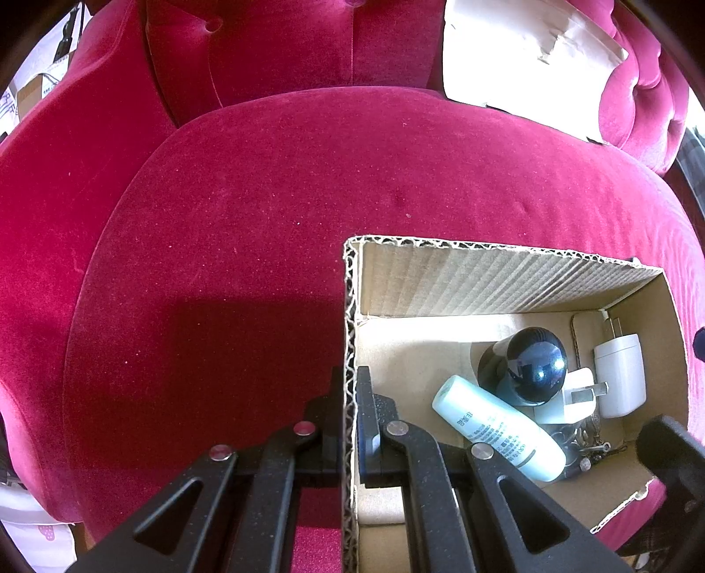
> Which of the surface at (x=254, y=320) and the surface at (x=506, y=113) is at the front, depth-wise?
the surface at (x=254, y=320)
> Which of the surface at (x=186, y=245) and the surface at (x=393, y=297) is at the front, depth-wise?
the surface at (x=393, y=297)
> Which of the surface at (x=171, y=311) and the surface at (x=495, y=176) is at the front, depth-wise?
the surface at (x=171, y=311)
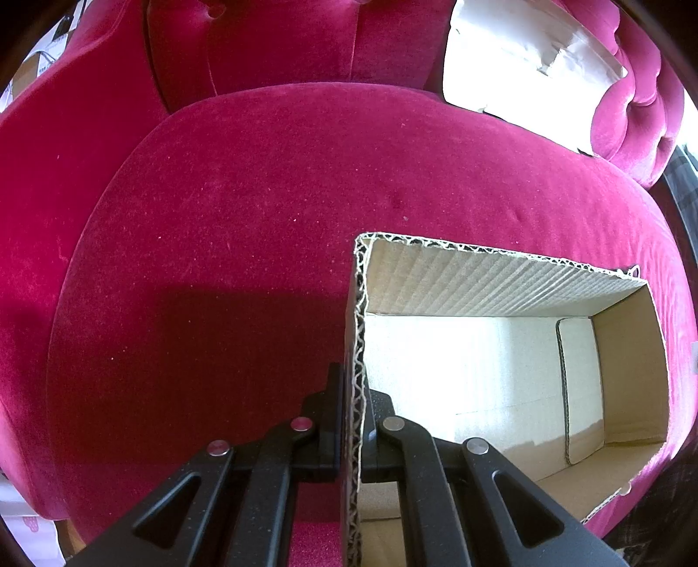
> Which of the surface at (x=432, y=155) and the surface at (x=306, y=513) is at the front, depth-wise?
the surface at (x=306, y=513)
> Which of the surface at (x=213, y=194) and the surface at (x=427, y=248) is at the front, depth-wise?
the surface at (x=427, y=248)
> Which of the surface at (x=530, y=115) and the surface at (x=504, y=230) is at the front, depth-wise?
the surface at (x=504, y=230)
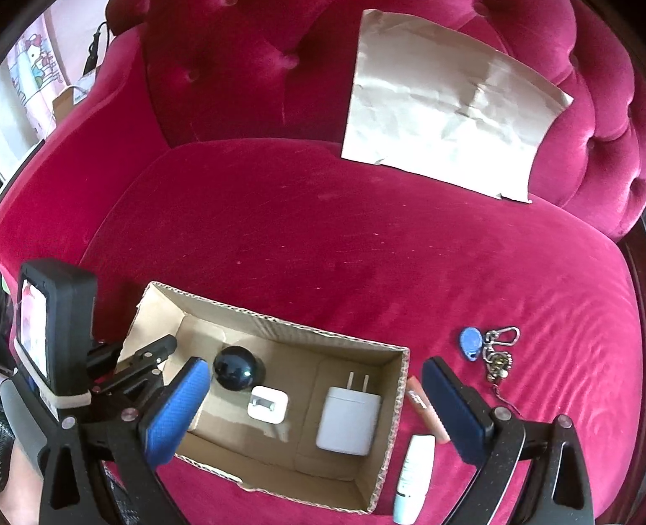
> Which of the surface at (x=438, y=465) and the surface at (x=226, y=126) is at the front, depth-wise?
the surface at (x=438, y=465)
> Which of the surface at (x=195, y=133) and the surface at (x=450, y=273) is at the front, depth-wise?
the surface at (x=450, y=273)
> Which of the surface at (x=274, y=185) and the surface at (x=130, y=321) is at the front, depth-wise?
the surface at (x=130, y=321)
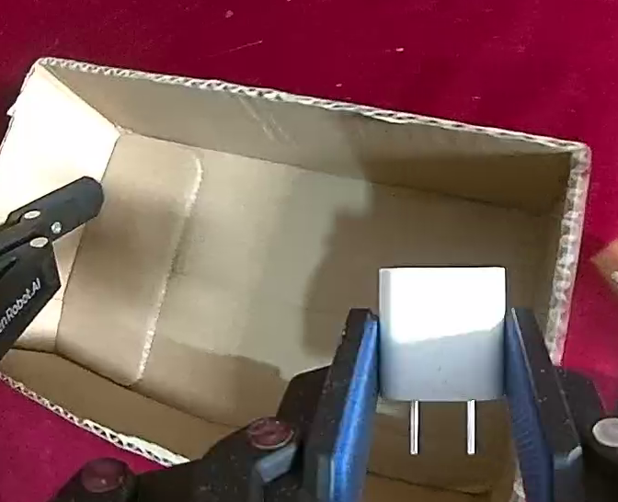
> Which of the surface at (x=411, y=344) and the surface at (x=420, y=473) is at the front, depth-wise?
the surface at (x=411, y=344)
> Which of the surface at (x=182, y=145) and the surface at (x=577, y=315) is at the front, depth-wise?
the surface at (x=577, y=315)
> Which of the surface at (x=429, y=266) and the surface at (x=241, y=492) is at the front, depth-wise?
the surface at (x=241, y=492)
